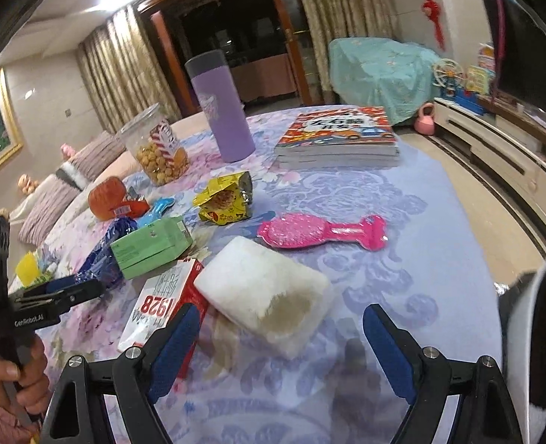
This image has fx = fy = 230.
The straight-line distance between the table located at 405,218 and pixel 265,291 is 137 millimeters.
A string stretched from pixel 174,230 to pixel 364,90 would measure 1753 millimeters.
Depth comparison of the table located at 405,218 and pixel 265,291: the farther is the table located at 405,218.
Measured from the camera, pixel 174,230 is 170 millimeters away.
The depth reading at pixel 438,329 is 96 millimeters.
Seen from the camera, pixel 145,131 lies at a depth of 347 millimeters.
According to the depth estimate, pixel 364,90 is 1409 millimeters from the camera.
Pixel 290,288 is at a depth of 119 millimeters.
